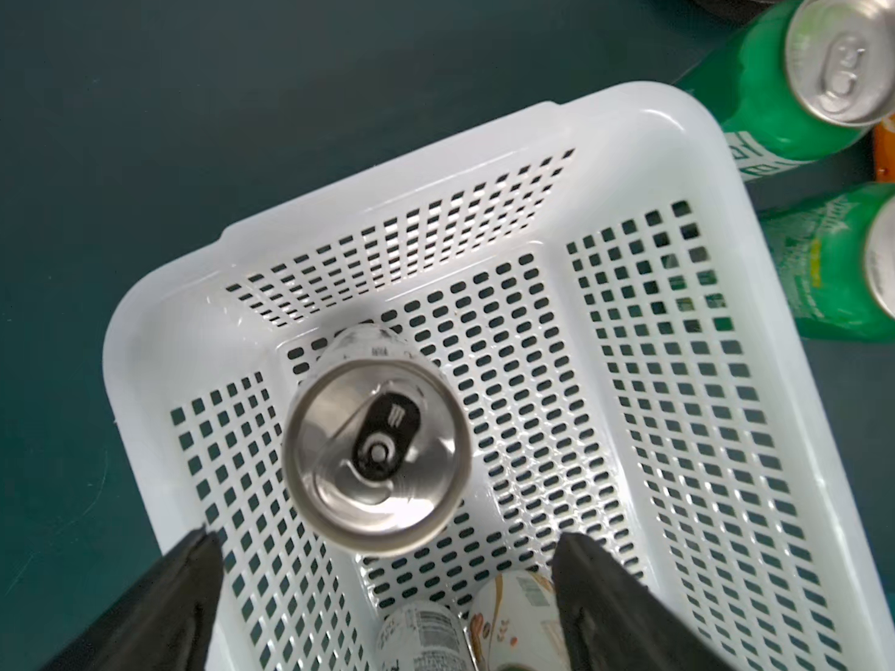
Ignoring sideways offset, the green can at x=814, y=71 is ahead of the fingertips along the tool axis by 11.0 cm.
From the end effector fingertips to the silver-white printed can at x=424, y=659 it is 16.6 cm.
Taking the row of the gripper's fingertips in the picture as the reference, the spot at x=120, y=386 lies above it.
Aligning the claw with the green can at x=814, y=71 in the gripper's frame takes 15.6 cm to the right and 9.9 cm up.
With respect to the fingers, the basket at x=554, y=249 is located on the right.
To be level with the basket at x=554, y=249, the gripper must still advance 18.4 cm.
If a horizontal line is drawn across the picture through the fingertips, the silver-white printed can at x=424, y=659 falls below it.
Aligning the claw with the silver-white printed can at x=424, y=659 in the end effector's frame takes 1.8 cm to the right and 15.5 cm down.
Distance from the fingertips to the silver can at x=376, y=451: 2.8 cm.
